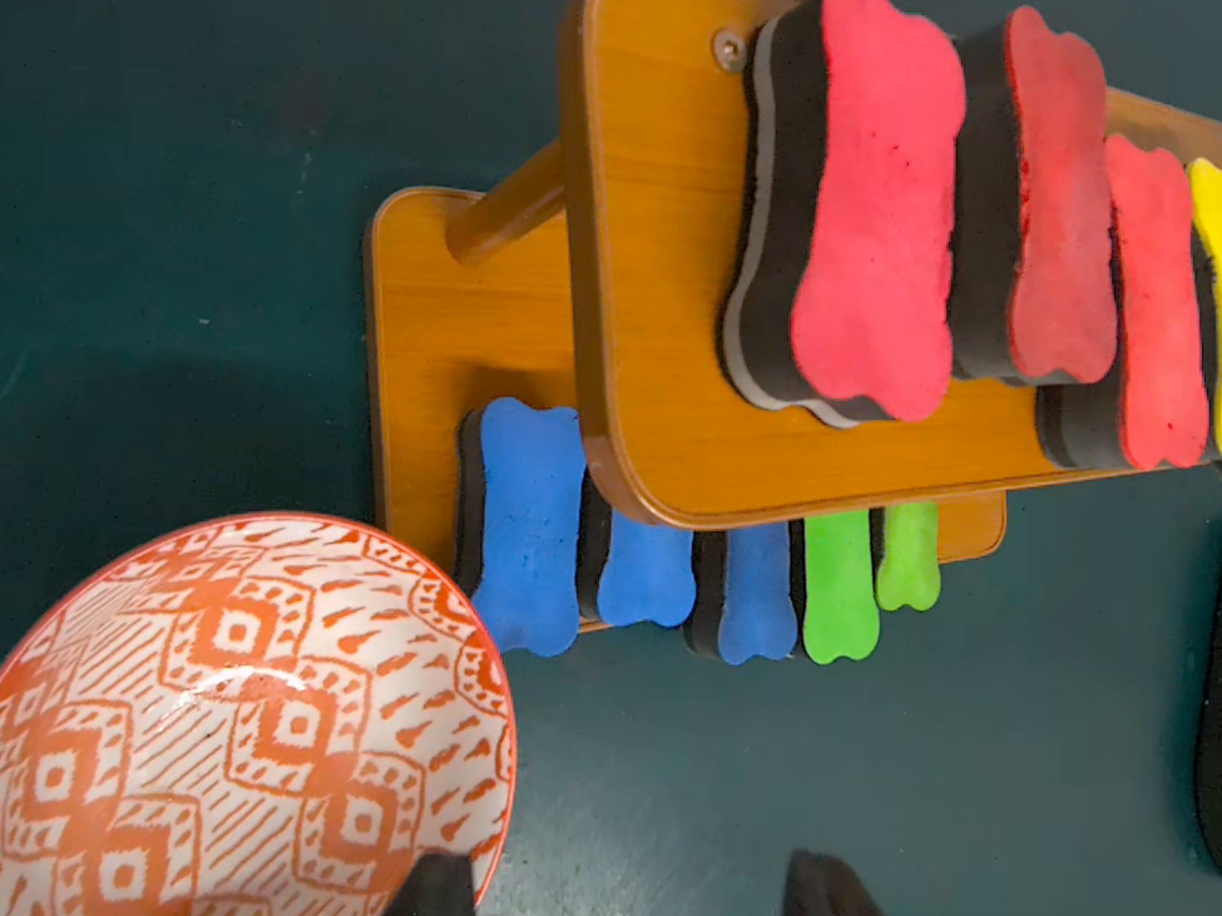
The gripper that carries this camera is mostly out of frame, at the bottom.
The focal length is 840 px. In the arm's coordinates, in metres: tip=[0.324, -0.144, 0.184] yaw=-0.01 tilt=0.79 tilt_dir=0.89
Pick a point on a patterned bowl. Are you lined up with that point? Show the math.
Patterned bowl: at (240, 727)
Spot straight below the gripper: (319, 694)
Error right in the image ≈ -0.019 m
Error up in the image ≈ -0.007 m
Image right, in the arm's axes = (cos(yaw), sin(yaw)) = (cos(-0.01), sin(-0.01)) = (1.000, -0.010)
Image up, in the arm's axes = (-sin(yaw), cos(yaw)) = (0.010, 1.000)
Move = error right * image right + error up * image up = -0.019 * (1.000, -0.010) + (-0.007) * (0.010, 1.000) = (-0.019, -0.007) m
New position = tip + move = (0.324, -0.144) + (-0.019, -0.007) = (0.305, -0.151) m
Length of the move = sqrt((-0.019)^2 + (-0.007)^2) = 0.02025 m
Lined up (within 0.02 m)? 0.02025 >= 0.02, so no
